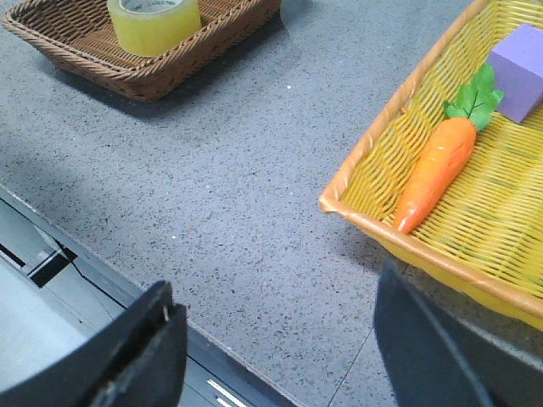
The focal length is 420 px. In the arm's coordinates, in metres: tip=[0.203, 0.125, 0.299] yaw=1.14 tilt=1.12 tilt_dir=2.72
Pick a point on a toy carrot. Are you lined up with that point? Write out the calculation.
Toy carrot: at (445, 154)
Going straight down, the gripper lands: below the picture
Error right in the picture ≈ 0.144 m
Error up in the picture ≈ 0.215 m
Picture right, in the arm's axes = (cos(yaw), sin(yaw)) = (cos(1.14), sin(1.14)) = (0.418, 0.909)
Picture up, in the arm's axes = (-sin(yaw), cos(yaw)) = (-0.909, 0.418)
Move = error right × picture right + error up × picture up = 0.144 × (0.418, 0.909) + 0.215 × (-0.909, 0.418) = (-0.135, 0.221) m
Goal = tip + move = (0.203, 0.125) + (-0.135, 0.221) = (0.068, 0.346) m
Length of the move = √((-0.135)² + 0.221²) = 0.259 m
Lined up (within 0.02 m)? 0.259 ≥ 0.02, so no
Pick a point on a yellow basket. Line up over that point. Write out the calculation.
Yellow basket: at (479, 242)
Going straight down, the gripper lands: below the picture
Error right in the picture ≈ 0.161 m
Error up in the picture ≈ 0.149 m
Picture right, in the arm's axes = (cos(yaw), sin(yaw)) = (cos(1.14), sin(1.14)) = (0.418, 0.909)
Picture up, in the arm's axes = (-sin(yaw), cos(yaw)) = (-0.909, 0.418)
Move = error right × picture right + error up × picture up = 0.161 × (0.418, 0.909) + 0.149 × (-0.909, 0.418) = (-0.068, 0.209) m
Goal = tip + move = (0.203, 0.125) + (-0.068, 0.209) = (0.135, 0.334) m
Length of the move = √((-0.068)² + 0.209²) = 0.220 m
Lined up before moving (within 0.02 m)? 0.220 ≥ 0.02, so no
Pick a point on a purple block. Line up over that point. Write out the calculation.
Purple block: at (515, 59)
Going straight down, the gripper lands: below the picture
Error right in the picture ≈ 0.223 m
Error up in the picture ≈ 0.302 m
Picture right, in the arm's axes = (cos(yaw), sin(yaw)) = (cos(1.14), sin(1.14)) = (0.418, 0.909)
Picture up, in the arm's axes = (-sin(yaw), cos(yaw)) = (-0.909, 0.418)
Move = error right × picture right + error up × picture up = 0.223 × (0.418, 0.909) + 0.302 × (-0.909, 0.418) = (-0.181, 0.329) m
Goal = tip + move = (0.203, 0.125) + (-0.181, 0.329) = (0.022, 0.454) m
Length of the move = √((-0.181)² + 0.329²) = 0.376 m
Lined up before moving (within 0.02 m)? 0.376 ≥ 0.02, so no
